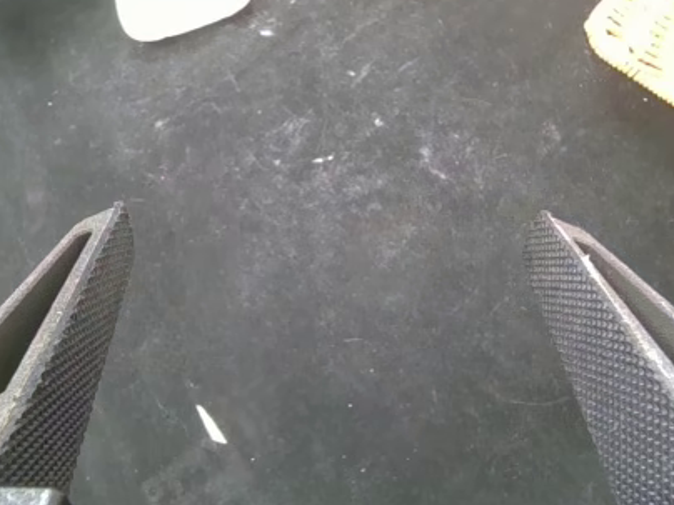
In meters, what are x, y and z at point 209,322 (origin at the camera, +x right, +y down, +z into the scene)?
(-0.066, 0.036, 0.274)

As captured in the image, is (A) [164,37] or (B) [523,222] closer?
(B) [523,222]

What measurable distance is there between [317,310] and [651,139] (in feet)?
0.594

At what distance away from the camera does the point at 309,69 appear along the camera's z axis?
32.1 centimetres

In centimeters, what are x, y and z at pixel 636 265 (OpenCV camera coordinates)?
(13.3, 0.6, 25.4)

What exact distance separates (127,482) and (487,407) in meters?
0.171

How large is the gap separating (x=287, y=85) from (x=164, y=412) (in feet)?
0.640

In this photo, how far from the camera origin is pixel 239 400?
0.845ft

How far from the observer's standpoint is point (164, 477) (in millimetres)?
249

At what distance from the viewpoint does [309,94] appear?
0.315 m

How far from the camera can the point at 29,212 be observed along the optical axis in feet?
1.033

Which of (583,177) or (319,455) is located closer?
(319,455)

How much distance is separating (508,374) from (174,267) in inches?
6.87

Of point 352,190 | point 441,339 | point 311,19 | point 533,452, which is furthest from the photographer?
point 311,19

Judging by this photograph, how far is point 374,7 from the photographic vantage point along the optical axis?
1.081 feet

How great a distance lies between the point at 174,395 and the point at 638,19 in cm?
28.5

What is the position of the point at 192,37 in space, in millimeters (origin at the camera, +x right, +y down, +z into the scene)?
(-94, -140, 345)

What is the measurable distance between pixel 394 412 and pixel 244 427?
0.231 ft

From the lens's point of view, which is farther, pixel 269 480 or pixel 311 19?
pixel 311 19

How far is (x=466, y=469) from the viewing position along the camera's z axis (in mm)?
234

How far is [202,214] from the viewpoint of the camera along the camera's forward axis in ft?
0.974

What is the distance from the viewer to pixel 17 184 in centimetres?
32.4

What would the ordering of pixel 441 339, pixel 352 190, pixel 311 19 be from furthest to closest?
pixel 311 19 → pixel 352 190 → pixel 441 339
